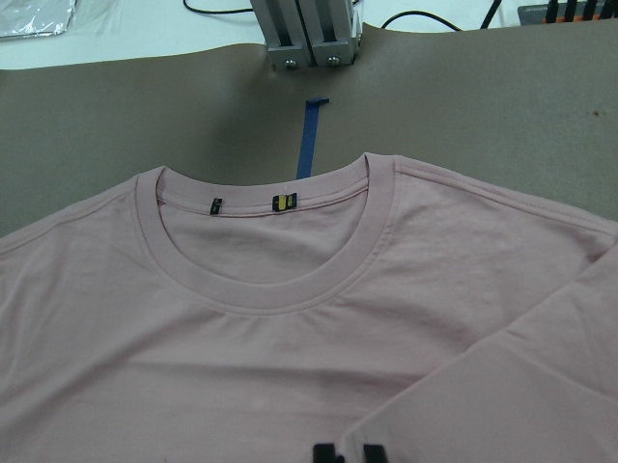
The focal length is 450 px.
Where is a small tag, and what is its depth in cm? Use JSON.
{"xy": [282, 202], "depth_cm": 30.0}
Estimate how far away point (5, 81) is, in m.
0.418
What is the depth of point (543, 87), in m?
0.296
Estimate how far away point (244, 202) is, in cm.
31.0
